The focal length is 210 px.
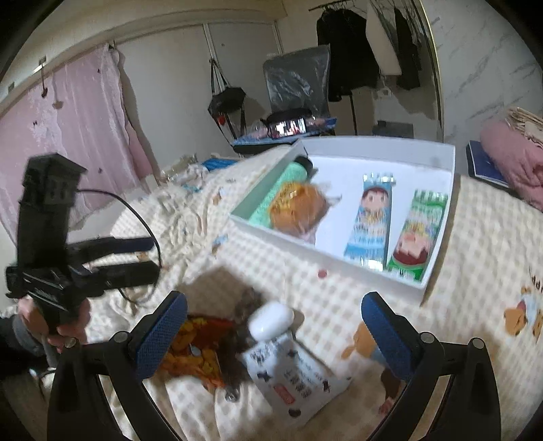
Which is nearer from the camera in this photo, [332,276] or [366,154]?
[332,276]

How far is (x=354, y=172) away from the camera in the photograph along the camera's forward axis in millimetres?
275

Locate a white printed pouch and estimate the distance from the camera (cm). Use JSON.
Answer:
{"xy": [292, 373], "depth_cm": 12.9}

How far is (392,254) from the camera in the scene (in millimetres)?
161

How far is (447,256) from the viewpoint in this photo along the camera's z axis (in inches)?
5.28

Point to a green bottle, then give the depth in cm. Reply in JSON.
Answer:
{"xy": [288, 174], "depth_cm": 30.3}

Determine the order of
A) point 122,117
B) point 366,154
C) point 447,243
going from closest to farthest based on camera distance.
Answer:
point 447,243 → point 366,154 → point 122,117

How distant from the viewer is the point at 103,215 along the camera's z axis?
1116mm

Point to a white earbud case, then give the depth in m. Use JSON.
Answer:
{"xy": [272, 319], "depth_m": 0.164}

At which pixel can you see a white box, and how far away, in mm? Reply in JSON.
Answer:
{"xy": [373, 148], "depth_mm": 258}

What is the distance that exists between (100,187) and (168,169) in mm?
545

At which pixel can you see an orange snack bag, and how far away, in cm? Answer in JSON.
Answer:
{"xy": [193, 346], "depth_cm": 16.2}

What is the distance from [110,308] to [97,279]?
0.244m

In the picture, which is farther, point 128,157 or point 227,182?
point 128,157

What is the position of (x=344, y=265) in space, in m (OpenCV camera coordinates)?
(0.059, 0.027, 0.167)

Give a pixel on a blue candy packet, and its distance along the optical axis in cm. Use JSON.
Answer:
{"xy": [372, 221], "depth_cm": 19.5}

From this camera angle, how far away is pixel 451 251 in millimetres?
133

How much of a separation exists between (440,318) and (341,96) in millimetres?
1569

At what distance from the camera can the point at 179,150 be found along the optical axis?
1.401m

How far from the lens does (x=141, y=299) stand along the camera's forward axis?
0.992 ft

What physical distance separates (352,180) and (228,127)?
151.9cm

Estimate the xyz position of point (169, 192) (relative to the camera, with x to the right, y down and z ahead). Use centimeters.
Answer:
(-36.2, -14.0, 65.5)

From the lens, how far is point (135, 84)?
956mm
